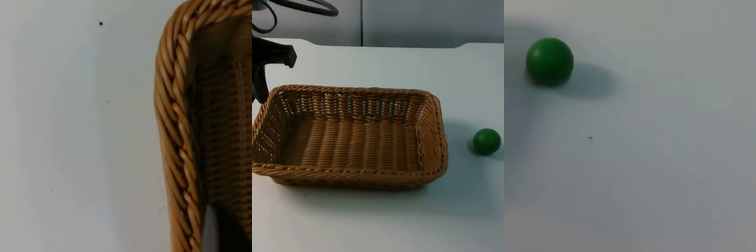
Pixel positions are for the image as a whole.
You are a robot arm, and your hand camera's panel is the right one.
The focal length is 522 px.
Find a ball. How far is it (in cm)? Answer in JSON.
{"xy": [549, 61], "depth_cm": 46.5}
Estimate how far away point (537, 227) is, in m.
0.392
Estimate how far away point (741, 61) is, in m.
0.510
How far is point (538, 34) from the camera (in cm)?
53.4
